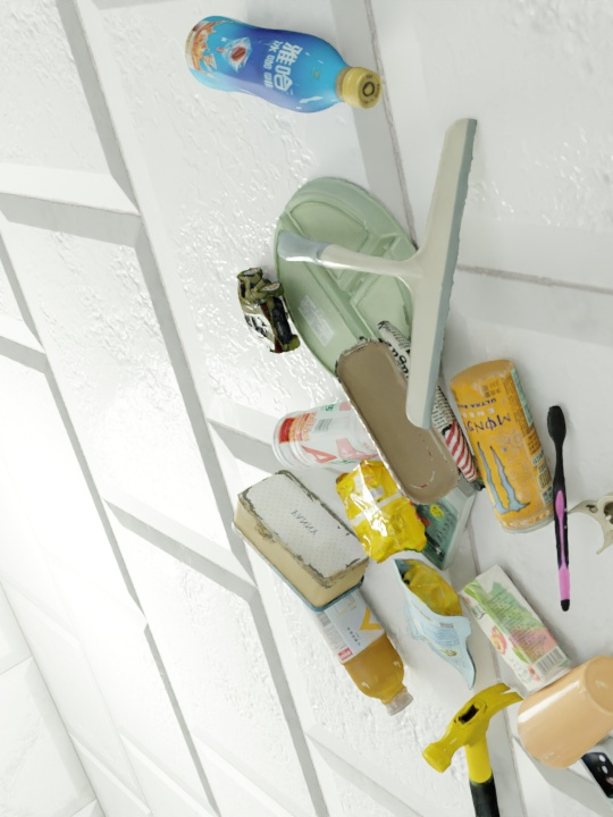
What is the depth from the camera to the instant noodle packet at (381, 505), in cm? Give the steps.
Edge pixels: (364, 460), (418, 552)
Real size across the view ≈ 11.2 cm
Apparent size = √((418 - 364)² + (552 - 460)²) = 107 px
Focal length ≈ 1040 px
Depth = focal length · real size / apparent size = 1040 · 11.2 / 107 = 108.9 cm
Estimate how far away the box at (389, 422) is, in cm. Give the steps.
Edge pixels: (356, 343), (442, 497)
Real size across the view ≈ 15.6 cm
Apparent size = √((442 - 356)² + (497 - 343)²) = 176 px
Depth = focal length · real size / apparent size = 1040 · 15.6 / 176 = 92.2 cm
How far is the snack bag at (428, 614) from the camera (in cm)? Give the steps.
Edge pixels: (414, 555), (468, 688)
Real size across the view ≈ 15.5 cm
Apparent size = √((468 - 414)² + (688 - 555)²) = 144 px
Depth = focal length · real size / apparent size = 1040 · 15.5 / 144 = 111.9 cm
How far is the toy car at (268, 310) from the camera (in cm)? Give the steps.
Edge pixels: (252, 267), (279, 353)
Real size across the view ≈ 9.4 cm
Apparent size = √((279 - 252)² + (353 - 267)²) = 90 px
Depth = focal length · real size / apparent size = 1040 · 9.4 / 90 = 108.6 cm
